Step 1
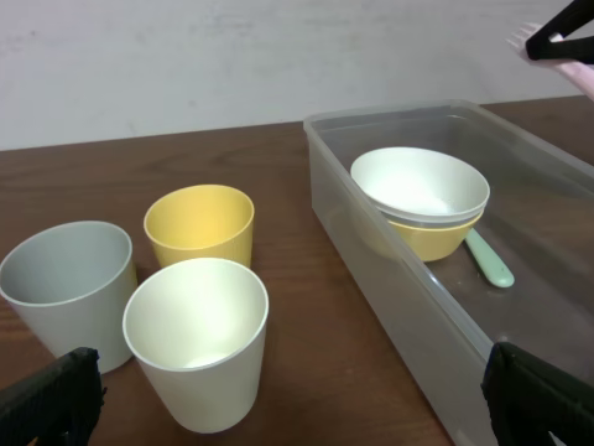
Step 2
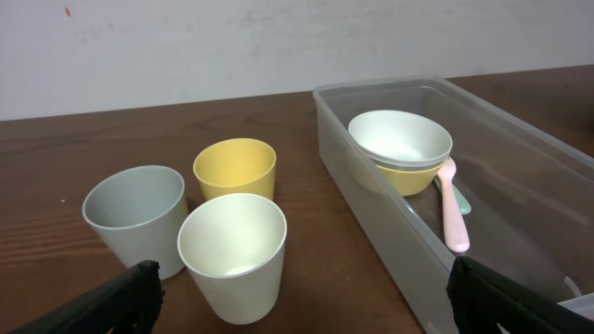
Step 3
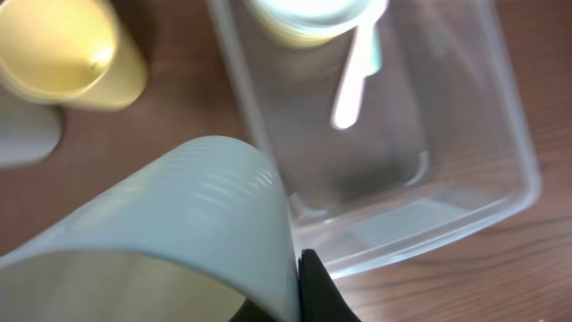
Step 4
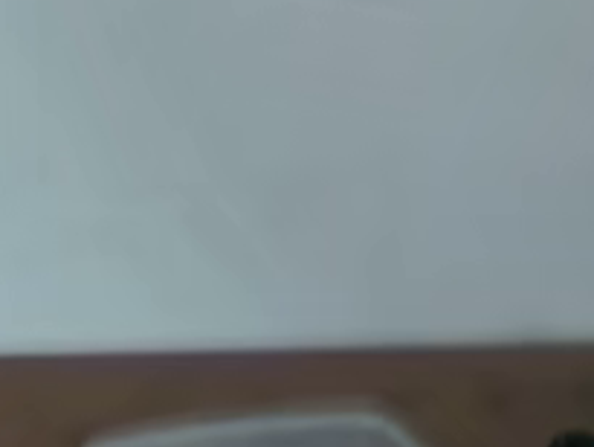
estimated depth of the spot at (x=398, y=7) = 68.3cm
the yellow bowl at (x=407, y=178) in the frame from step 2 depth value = 32.4cm
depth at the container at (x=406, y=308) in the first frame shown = 25.1cm
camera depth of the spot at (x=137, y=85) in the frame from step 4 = 62.9cm
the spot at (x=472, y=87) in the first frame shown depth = 65.1cm
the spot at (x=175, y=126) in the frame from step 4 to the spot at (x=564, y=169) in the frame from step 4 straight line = 32.3cm
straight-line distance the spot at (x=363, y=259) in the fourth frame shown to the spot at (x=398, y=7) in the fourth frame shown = 19.9cm
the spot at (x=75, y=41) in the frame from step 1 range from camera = 47.8cm
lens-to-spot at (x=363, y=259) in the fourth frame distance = 76.8cm
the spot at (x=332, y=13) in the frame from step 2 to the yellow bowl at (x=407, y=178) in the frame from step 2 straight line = 35.9cm
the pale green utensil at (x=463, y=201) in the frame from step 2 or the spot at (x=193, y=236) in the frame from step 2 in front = The spot at (x=193, y=236) in the frame from step 2
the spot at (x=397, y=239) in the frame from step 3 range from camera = 29.7cm
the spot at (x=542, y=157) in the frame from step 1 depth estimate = 33.5cm
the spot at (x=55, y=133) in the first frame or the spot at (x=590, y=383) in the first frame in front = The spot at (x=590, y=383) in the first frame
